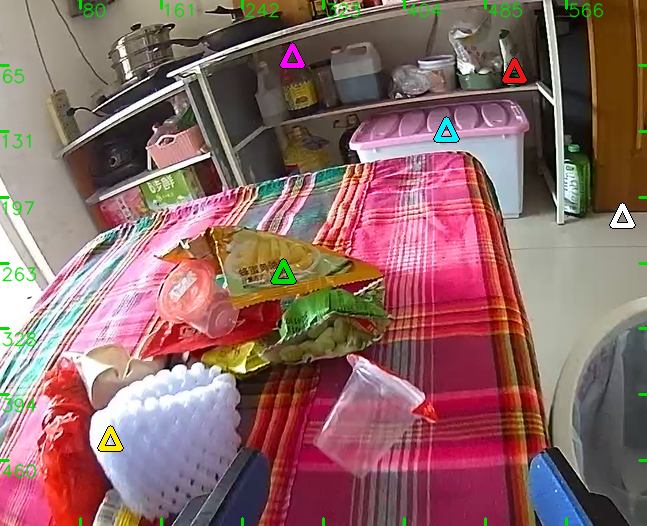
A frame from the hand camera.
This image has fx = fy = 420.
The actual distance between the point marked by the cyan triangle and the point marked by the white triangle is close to 637 mm.
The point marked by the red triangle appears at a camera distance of 1175 mm.
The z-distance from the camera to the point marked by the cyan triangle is 1138 mm.
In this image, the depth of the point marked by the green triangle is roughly 241 mm.
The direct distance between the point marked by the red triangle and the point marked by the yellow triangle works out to 1431 mm.
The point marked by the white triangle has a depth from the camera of 1100 mm.
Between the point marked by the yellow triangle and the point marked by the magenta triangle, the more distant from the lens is the point marked by the magenta triangle.
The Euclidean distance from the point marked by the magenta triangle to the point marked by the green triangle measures 1352 mm.
